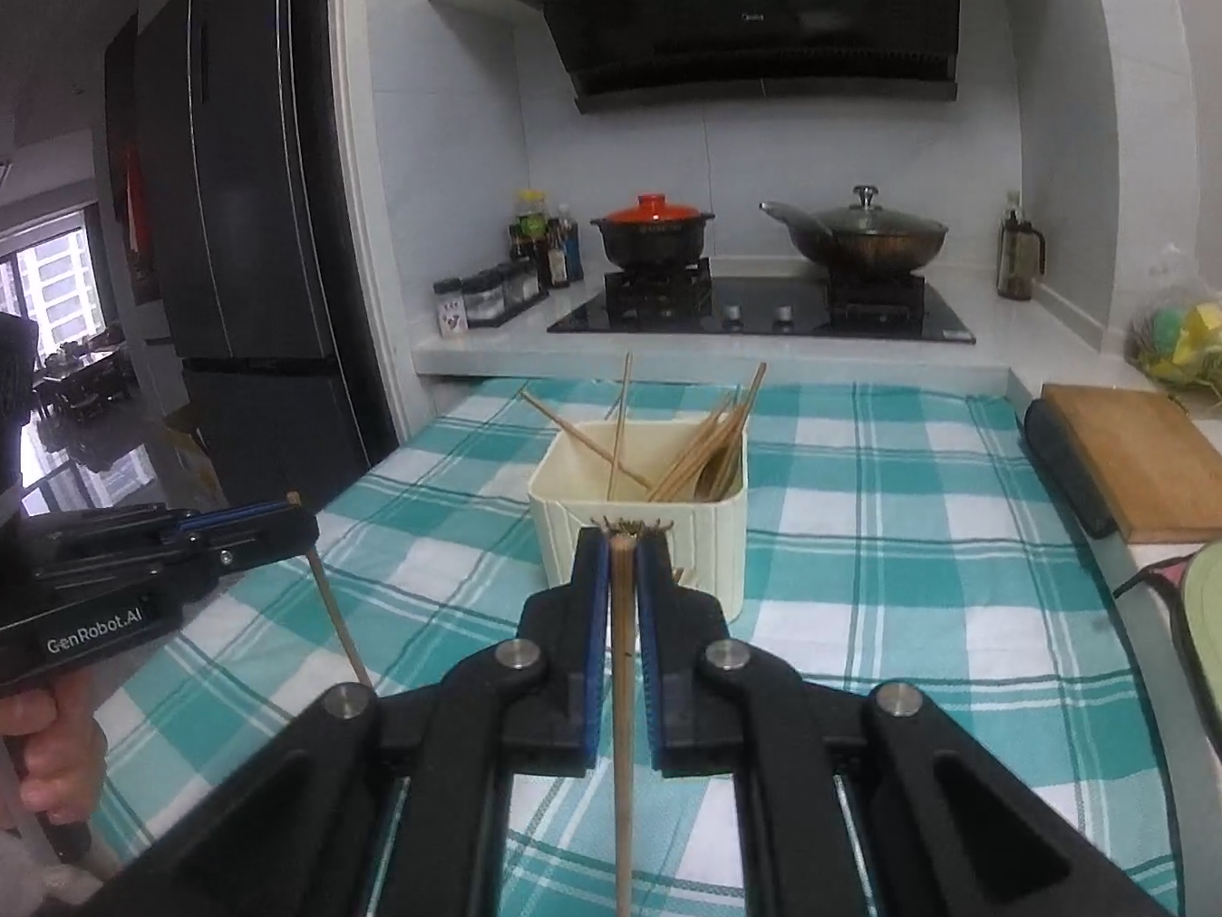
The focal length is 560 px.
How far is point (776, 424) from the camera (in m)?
0.705
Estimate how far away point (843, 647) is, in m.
0.366
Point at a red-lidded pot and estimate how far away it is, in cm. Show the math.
Location: (655, 232)
Endpoints: (601, 232), (704, 229)
Size in the image = sqrt((704 - 601)**2 + (232 - 229)**2) = 103 px
Real size ~ 19.7 cm
Depth = focal length * real size / size in the image = 560 * 19.7 / 103 = 107.1 cm
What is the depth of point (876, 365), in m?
0.735
